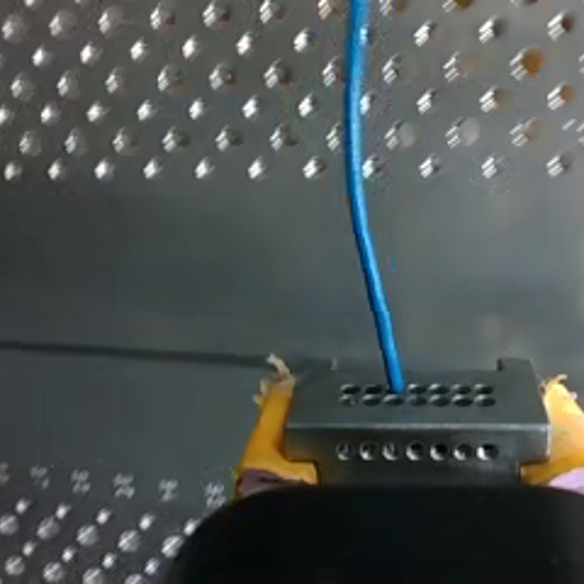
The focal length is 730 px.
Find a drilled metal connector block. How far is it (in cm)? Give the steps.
Position in the image: (456, 431)
Edge pixels: (287, 430), (545, 419)
Apparent size = √((545 − 287)² + (430 − 419)²) = 258 px
Physical size ≈ 3.9 cm
Depth = focal length × physical size / apparent size = 730 × 3.9 / 258 = 11.0 cm
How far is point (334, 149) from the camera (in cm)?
23.9
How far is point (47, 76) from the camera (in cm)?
26.0
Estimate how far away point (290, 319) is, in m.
0.257
